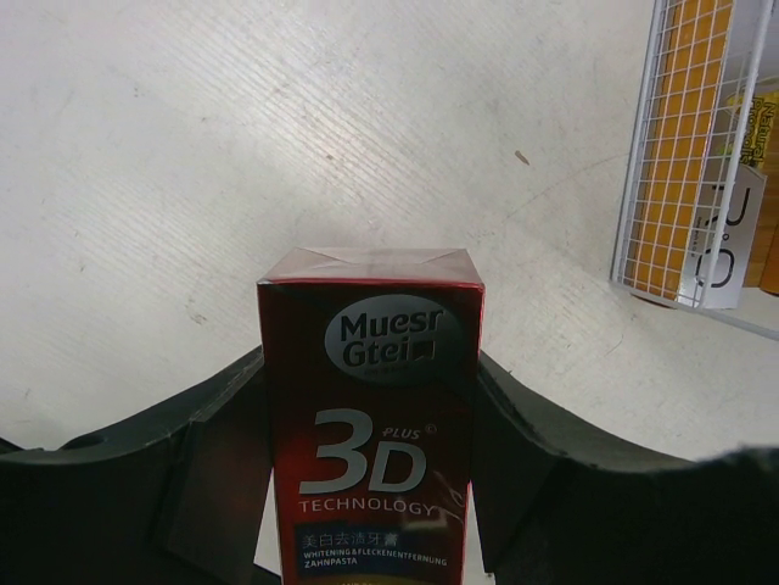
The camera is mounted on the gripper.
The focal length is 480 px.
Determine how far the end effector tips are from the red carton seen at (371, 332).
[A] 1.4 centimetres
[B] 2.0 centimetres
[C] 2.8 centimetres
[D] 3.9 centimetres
D
